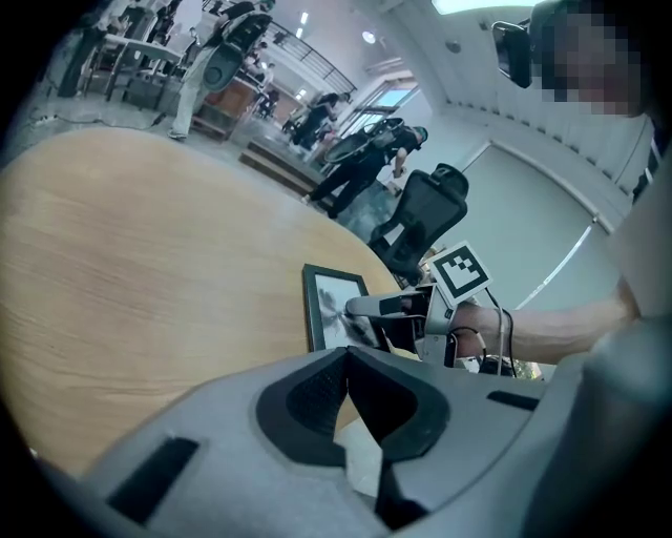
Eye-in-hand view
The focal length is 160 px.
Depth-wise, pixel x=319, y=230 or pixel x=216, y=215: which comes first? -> pixel x=216, y=215
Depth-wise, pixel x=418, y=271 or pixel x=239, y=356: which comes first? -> pixel x=239, y=356
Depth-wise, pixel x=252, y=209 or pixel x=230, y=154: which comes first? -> pixel x=252, y=209
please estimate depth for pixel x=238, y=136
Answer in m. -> around 1.569 m
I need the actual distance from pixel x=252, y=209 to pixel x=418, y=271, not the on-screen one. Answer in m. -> around 1.152 m
